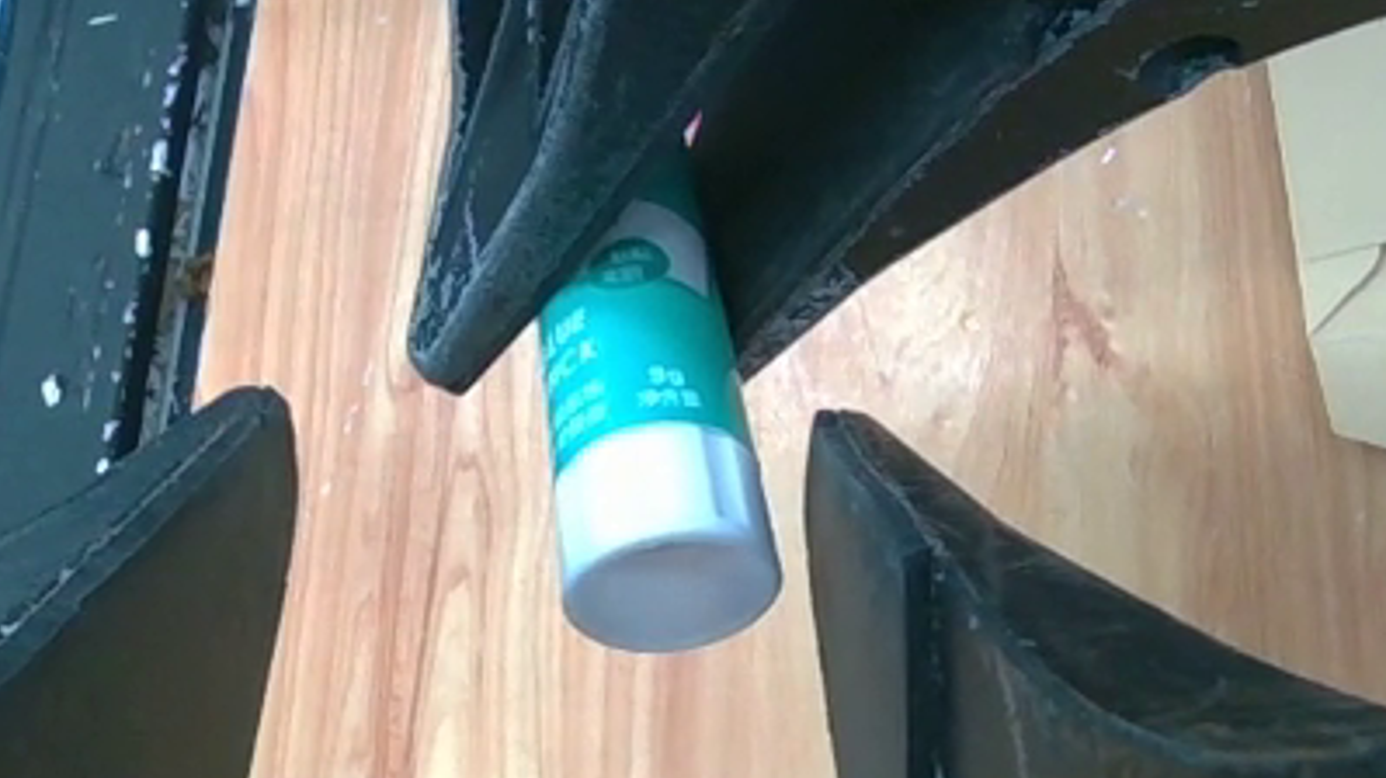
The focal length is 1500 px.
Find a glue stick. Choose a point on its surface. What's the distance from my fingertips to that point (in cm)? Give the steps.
Where the fingertips would meet: pixel (543, 440), depth ≈ 14.9 cm
Glue stick: pixel (665, 512), depth ≈ 12.6 cm
Ahead = object depth - fingertip depth = 12.6 - 14.9 = -2.3 cm
Right of the fingertips ≈ 1.1 cm
Down from the fingertips ≈ 0.3 cm
Straight-line distance = √(ahead² + right² + down²) = √((-2.3)² + 1.1² + 0.3²) = 2.6 cm
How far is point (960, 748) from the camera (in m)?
0.08
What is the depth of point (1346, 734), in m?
0.07
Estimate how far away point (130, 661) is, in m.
0.10
